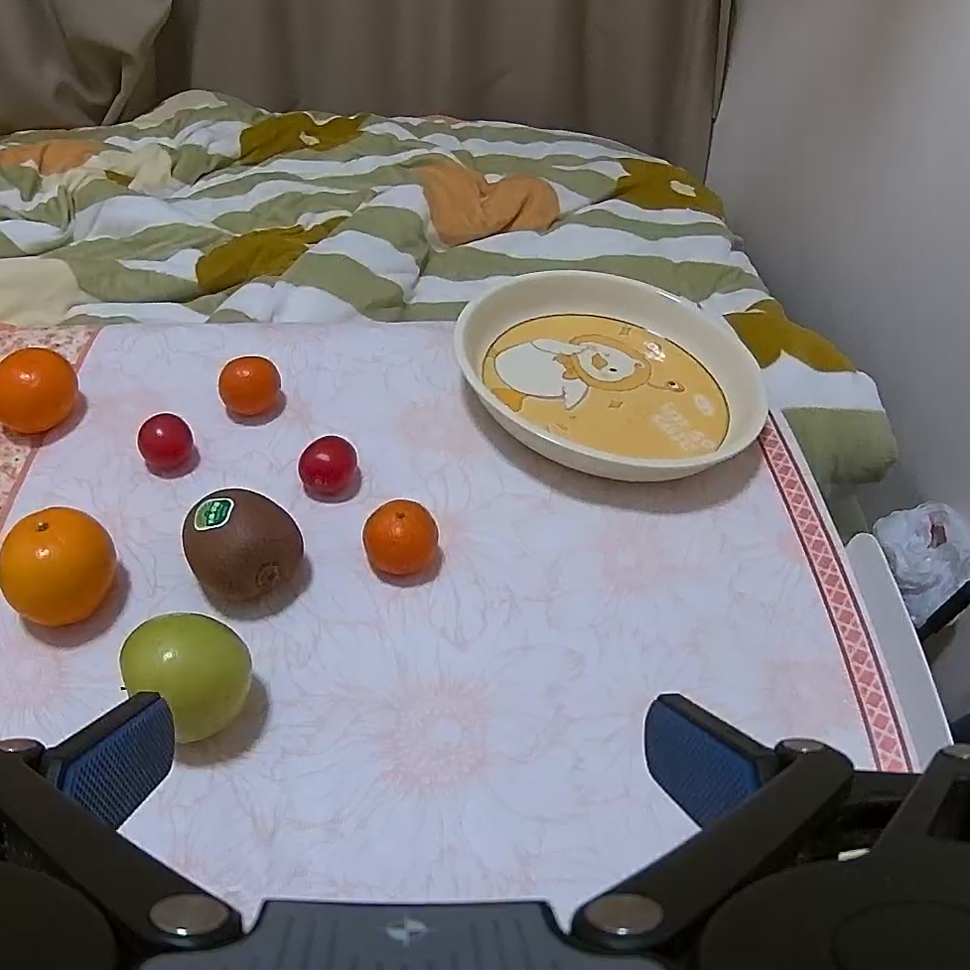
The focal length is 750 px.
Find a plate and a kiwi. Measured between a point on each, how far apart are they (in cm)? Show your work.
Plate: pixel (611, 377), depth ~ 46.7 cm
Kiwi: pixel (241, 538), depth ~ 32.9 cm
Offset in the image plane ~ 23.2 cm
Depth offset = 46.7 - 32.9 = 13.8 cm
Distance = sqrt(offset in the image plane**2 + depth offset**2) = sqrt(23.2**2 + 13.8**2) = 27.0 cm
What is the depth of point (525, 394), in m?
0.451
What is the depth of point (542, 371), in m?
0.466
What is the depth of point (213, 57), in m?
1.280
